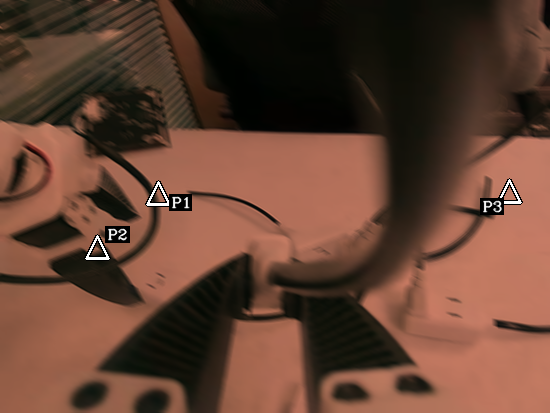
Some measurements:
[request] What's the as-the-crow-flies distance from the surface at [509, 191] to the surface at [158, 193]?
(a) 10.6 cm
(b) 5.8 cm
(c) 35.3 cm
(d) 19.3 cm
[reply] c
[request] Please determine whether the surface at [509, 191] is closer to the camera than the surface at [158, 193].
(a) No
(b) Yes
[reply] b
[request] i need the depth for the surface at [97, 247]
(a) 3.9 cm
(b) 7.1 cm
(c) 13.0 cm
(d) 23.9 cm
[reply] d
